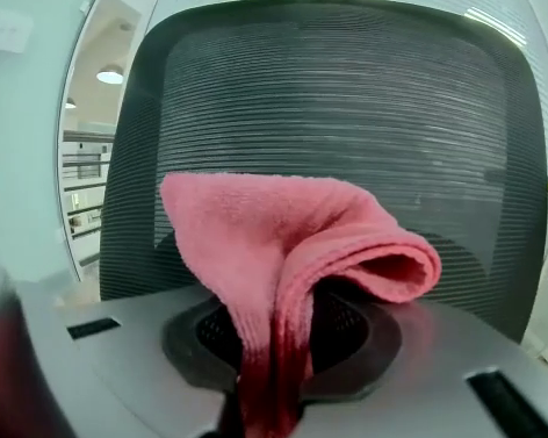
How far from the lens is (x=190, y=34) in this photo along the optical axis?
0.469 ft

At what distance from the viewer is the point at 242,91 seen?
13.1 centimetres

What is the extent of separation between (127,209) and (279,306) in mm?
172

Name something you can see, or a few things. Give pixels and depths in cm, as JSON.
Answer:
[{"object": "folded pink terry cloth", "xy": [285, 252], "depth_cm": 8.5}]

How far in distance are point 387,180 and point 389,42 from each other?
15.4 cm

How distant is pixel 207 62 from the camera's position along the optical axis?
13.9 centimetres

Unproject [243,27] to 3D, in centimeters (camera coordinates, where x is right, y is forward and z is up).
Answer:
(-4.1, 13.0, 21.8)

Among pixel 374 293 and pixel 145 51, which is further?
pixel 145 51

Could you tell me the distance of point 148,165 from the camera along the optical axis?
153mm

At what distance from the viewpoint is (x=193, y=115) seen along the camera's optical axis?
0.14 meters

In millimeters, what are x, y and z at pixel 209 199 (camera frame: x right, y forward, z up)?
(-27, 72, 8)

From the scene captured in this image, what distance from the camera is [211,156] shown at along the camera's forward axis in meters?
0.14

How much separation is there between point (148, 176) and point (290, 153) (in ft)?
0.47

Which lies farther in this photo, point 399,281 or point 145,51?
point 145,51

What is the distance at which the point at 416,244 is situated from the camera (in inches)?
2.40

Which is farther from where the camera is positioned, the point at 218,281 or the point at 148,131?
the point at 148,131

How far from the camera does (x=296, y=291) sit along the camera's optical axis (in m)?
0.07

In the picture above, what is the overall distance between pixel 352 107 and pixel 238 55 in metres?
0.13
